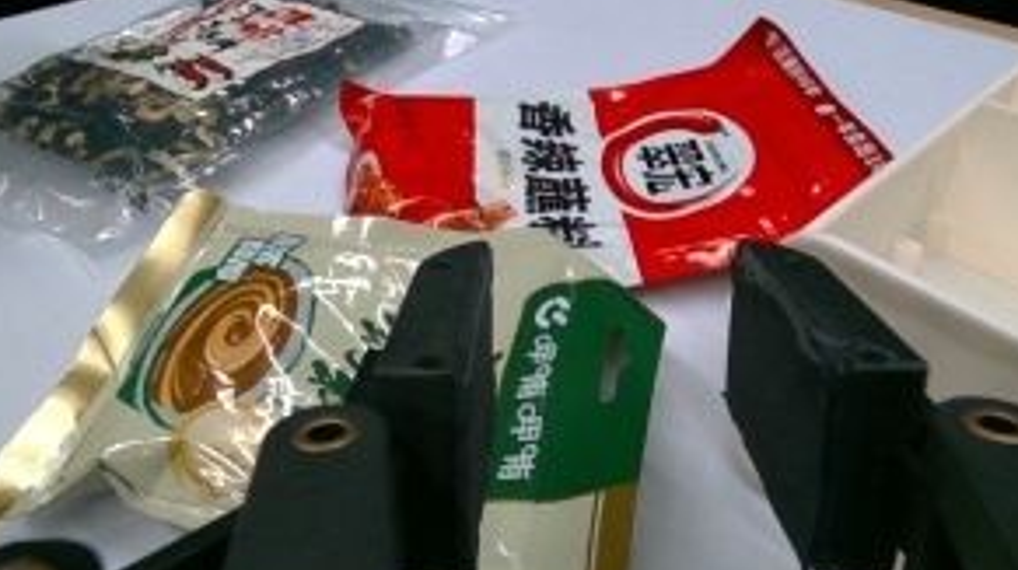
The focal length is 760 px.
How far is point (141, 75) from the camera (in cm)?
37.0
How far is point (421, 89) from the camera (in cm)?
40.1
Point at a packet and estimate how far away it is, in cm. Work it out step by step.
Position in the image: (676, 166)
Edges: (347, 208), (862, 126)
Size in the image = √((862 − 347)² + (208 − 126)²) = 521 px
Real size ≈ 20.4 cm
Distance = focal length × real size / size in the image = 760 × 20.4 / 521 = 29.8 cm
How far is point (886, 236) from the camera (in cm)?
24.8
